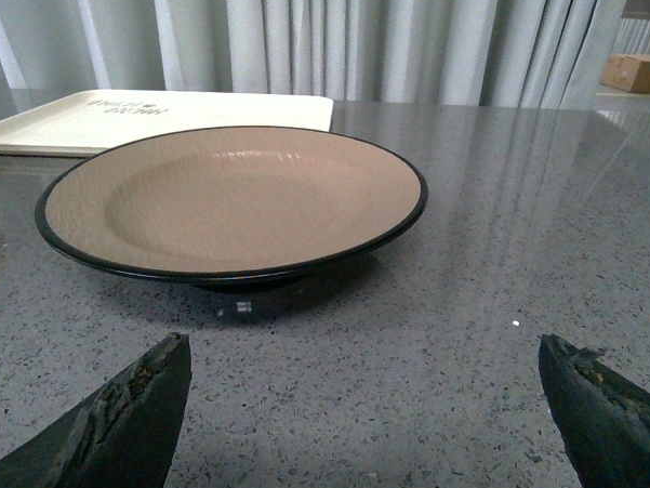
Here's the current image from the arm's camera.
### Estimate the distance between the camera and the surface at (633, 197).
about 38.0 cm

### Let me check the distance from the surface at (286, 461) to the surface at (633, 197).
about 38.3 cm

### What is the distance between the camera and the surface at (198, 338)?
about 20.9 cm

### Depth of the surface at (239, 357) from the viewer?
about 19.8 cm

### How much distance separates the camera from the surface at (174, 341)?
about 9.2 cm

